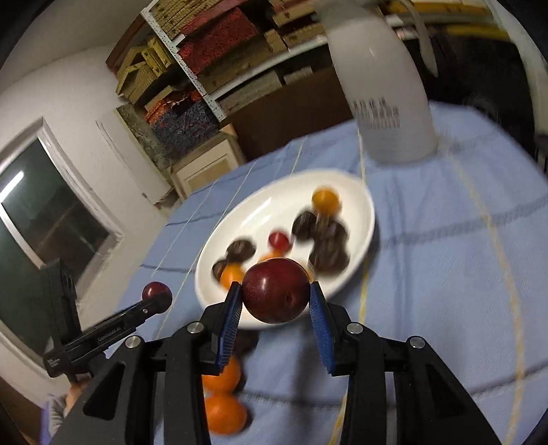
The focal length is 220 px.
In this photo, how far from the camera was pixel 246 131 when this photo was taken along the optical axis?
1163mm

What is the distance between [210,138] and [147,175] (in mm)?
580

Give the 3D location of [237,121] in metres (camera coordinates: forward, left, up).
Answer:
(1.144, 0.214, 0.587)

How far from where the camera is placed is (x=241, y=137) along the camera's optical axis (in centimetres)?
119.0

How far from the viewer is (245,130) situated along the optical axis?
1161 mm

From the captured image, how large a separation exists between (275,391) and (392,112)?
0.36 meters

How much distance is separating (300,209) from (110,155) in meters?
1.48

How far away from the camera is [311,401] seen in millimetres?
133

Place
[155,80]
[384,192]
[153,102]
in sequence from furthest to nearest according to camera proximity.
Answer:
[153,102]
[155,80]
[384,192]

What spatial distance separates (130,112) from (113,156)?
406 mm

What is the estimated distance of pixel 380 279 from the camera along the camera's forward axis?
18.9 centimetres

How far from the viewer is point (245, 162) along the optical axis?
1234 mm

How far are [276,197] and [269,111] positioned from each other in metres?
0.89

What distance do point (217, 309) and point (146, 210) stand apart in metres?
1.54

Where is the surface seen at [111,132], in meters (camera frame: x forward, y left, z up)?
(1.105, 1.148, 0.655)

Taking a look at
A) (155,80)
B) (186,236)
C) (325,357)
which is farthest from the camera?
(155,80)

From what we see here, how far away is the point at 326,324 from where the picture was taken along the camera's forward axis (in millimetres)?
78

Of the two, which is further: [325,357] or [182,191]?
[182,191]

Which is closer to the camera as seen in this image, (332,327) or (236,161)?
(332,327)

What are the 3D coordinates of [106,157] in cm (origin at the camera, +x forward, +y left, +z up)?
(109.0, 114.0, 45.9)

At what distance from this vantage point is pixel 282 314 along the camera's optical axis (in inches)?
4.42

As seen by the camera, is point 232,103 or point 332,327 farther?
point 232,103

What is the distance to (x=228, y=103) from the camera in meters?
1.14
